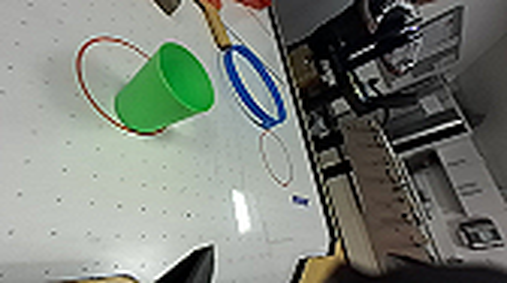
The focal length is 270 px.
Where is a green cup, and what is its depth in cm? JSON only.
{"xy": [161, 88], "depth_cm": 24.9}
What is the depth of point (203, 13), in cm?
55.6
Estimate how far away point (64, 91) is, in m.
0.254
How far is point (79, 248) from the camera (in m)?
0.216
